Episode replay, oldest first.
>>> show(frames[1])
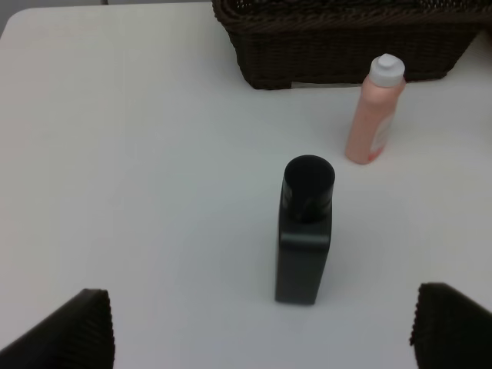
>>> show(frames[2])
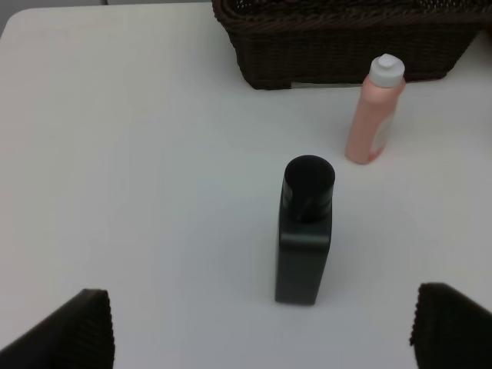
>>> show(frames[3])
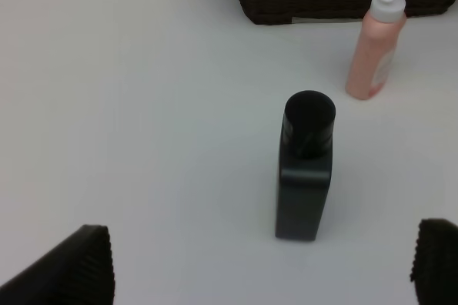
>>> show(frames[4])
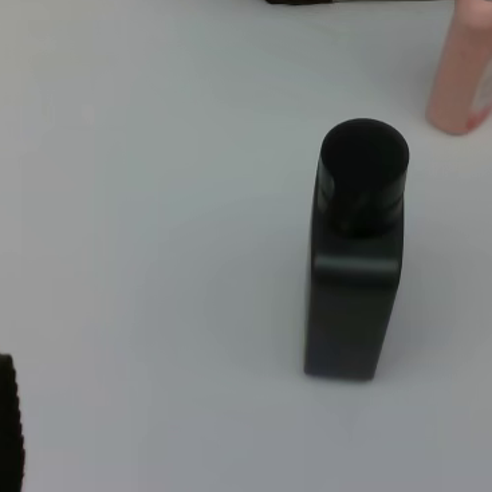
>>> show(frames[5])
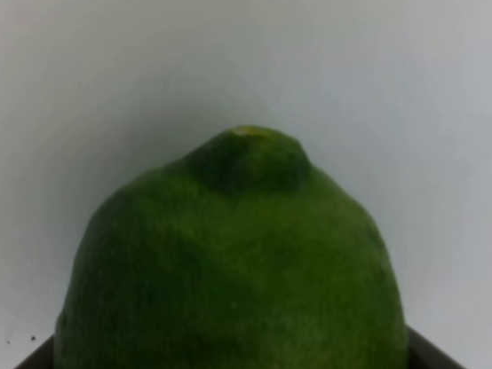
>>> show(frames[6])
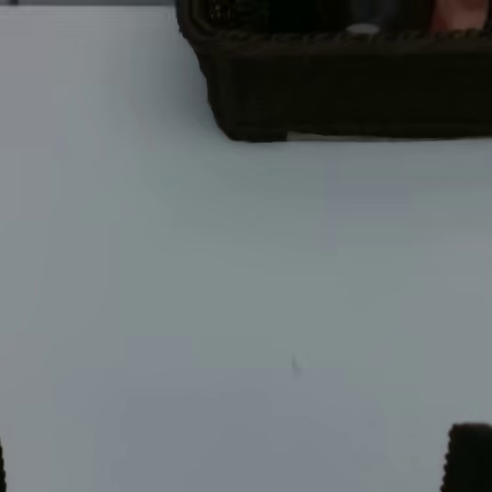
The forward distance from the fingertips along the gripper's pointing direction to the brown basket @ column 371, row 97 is 40.1 cm.
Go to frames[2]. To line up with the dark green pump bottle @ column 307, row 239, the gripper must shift right.
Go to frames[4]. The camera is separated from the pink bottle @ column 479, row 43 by 40.3 cm.
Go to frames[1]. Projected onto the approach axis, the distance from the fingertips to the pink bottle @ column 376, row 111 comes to 29.2 cm.
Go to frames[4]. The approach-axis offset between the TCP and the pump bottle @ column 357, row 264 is 15.4 cm.
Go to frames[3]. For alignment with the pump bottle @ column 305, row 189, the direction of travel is right.
